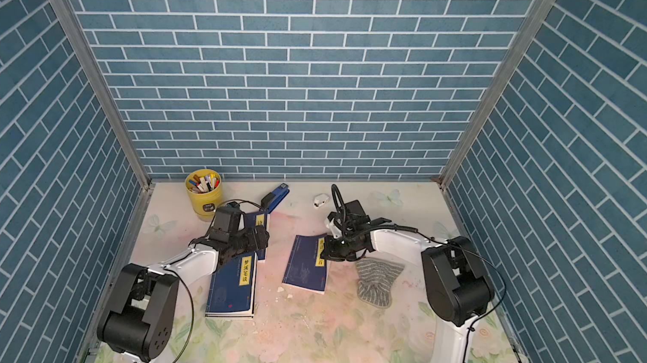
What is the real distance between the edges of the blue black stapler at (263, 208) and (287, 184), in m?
0.134
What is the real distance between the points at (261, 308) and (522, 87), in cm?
96.4
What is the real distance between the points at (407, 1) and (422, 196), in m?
0.671
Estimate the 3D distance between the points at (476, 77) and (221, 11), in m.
0.767
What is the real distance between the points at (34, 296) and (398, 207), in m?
1.104
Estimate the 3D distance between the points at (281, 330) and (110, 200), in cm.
69.3
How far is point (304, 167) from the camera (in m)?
1.225
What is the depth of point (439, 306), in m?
0.547
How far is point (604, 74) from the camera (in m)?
0.653
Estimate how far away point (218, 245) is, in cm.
70.3
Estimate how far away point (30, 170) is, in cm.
68.7
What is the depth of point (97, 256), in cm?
95.6
